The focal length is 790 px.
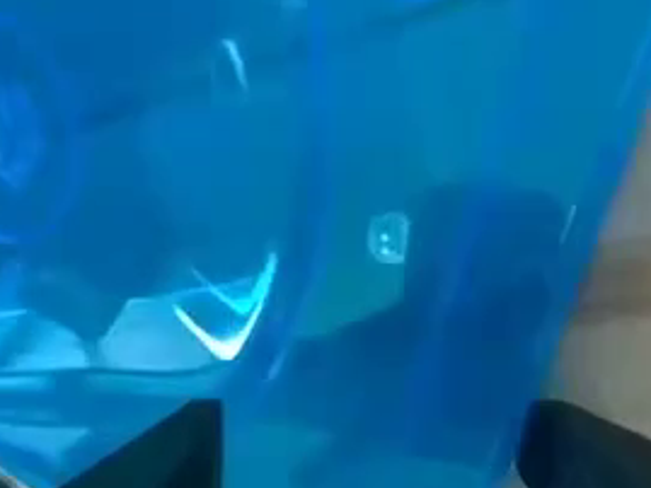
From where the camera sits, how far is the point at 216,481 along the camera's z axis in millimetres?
97

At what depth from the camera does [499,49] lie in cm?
9.7

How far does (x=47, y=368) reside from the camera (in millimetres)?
145

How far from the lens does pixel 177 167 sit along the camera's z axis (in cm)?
12.3

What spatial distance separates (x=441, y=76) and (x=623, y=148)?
24 mm

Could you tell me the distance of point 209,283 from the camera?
0.124m

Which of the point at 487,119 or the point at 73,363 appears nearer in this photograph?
the point at 487,119

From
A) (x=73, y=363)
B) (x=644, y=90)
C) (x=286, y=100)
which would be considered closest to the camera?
(x=644, y=90)

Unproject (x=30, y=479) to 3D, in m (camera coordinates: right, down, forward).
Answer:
(-0.059, 0.047, 0.153)

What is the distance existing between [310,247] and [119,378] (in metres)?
0.047

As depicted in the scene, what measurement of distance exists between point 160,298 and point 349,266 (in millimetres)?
36

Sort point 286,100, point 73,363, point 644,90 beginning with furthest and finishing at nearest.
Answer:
1. point 73,363
2. point 286,100
3. point 644,90

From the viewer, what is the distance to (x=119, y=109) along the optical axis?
127 mm

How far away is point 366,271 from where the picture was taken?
0.110 meters

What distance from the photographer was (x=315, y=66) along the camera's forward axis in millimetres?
109

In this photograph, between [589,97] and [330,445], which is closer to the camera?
[589,97]

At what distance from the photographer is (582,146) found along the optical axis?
94 millimetres

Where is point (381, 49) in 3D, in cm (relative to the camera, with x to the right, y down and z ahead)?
(0.7, -2.5, 10.4)

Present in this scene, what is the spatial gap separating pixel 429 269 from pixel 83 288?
6.5 centimetres

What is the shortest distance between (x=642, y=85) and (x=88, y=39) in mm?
83

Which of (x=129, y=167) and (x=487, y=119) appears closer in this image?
(x=487, y=119)

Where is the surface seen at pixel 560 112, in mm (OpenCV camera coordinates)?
(28, -16, 95)

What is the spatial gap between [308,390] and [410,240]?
2.9 centimetres
